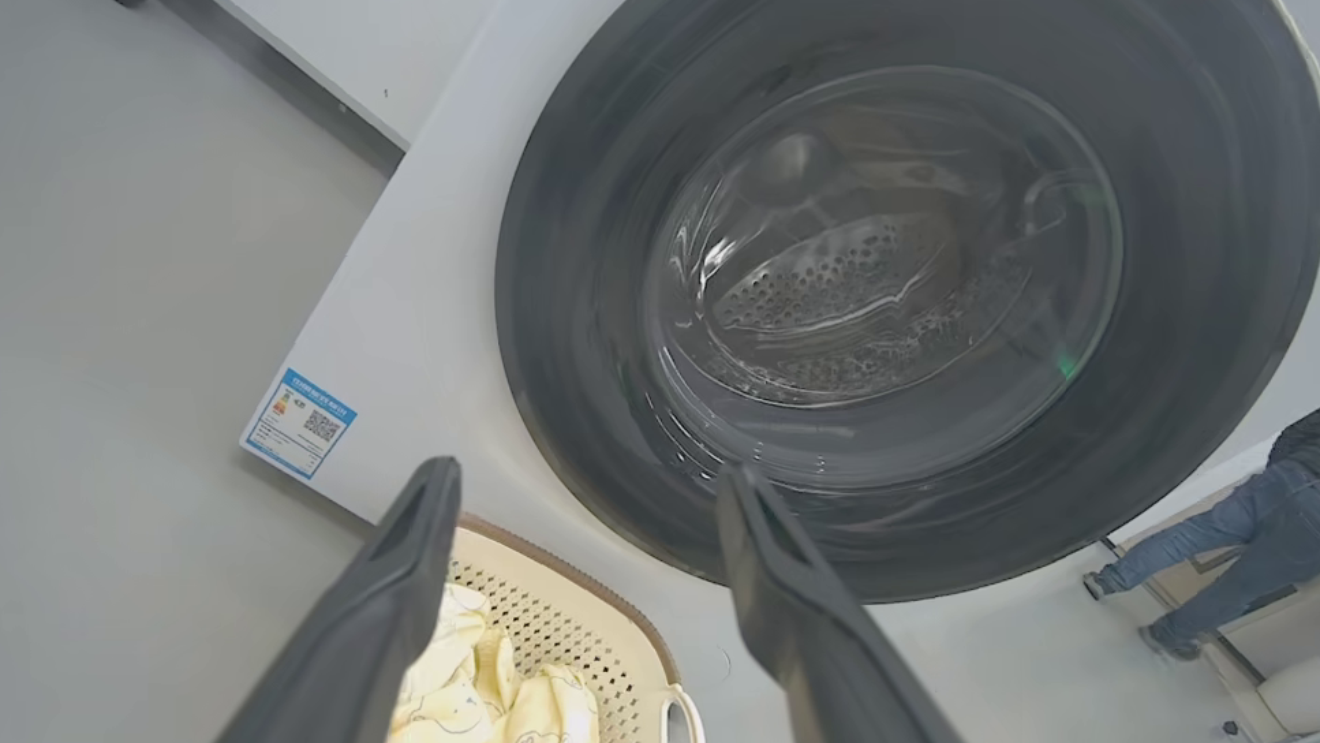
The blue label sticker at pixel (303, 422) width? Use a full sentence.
The blue label sticker at pixel (303, 422) is approximately 6.2 centimetres in width.
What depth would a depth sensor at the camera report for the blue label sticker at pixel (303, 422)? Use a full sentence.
Relative to the camera, the blue label sticker at pixel (303, 422) sits at a depth of 55.9 centimetres.
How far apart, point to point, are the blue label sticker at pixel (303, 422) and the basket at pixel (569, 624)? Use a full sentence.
A string stretched from the blue label sticker at pixel (303, 422) to the basket at pixel (569, 624) would measure 29.2 centimetres.
